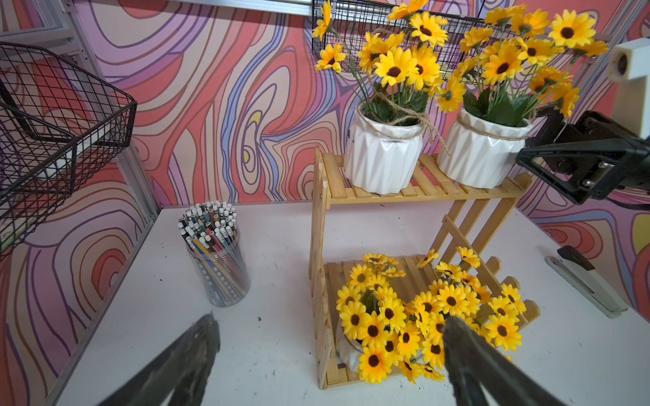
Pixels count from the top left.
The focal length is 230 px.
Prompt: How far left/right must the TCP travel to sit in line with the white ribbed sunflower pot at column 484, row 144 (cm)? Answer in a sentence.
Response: The left/right displacement of the white ribbed sunflower pot at column 484, row 144 relative to the tool tip is 19.5 centimeters right.

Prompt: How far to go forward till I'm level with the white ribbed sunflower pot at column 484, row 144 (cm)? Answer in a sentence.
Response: The white ribbed sunflower pot at column 484, row 144 lies ahead of the gripper tips, along the gripper axis, by 21.6 centimeters.

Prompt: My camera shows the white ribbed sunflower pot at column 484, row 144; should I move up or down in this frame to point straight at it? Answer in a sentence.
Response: For the jaws to point directly at the white ribbed sunflower pot at column 484, row 144, the camera frame direction is up.

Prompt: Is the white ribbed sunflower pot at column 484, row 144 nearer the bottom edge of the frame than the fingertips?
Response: No.

